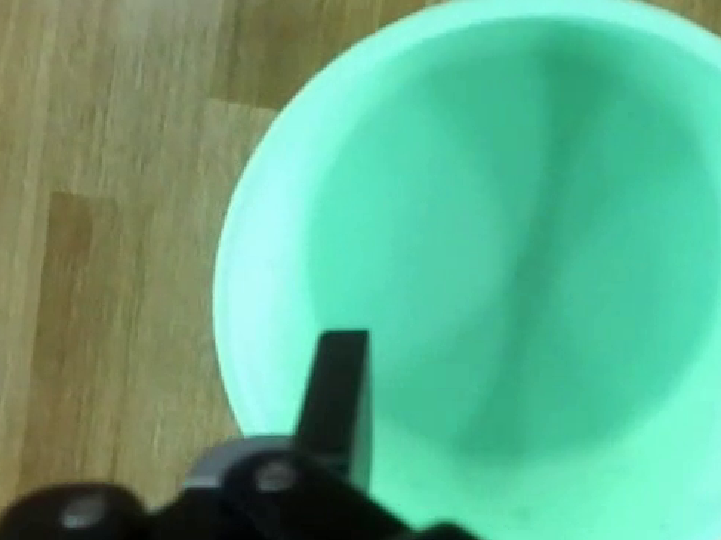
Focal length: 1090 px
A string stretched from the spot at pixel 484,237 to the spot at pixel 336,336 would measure 16.7 centimetres.
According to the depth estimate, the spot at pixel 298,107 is 25.4 centimetres from the camera.
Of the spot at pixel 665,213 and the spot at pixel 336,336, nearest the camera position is the spot at pixel 336,336.
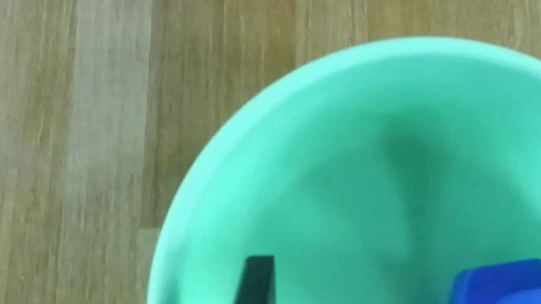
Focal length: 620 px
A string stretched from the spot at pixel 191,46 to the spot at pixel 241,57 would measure 1.9 centimetres.
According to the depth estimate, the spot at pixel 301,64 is 23.6 centimetres from the camera.
